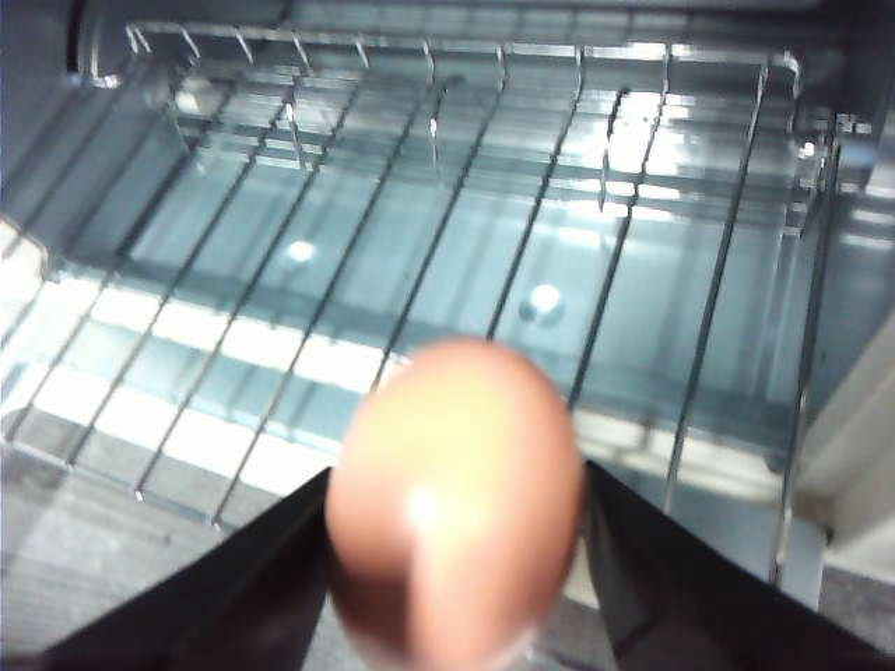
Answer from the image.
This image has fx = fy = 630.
The egg sits three centimetres from the gripper's fingertips.
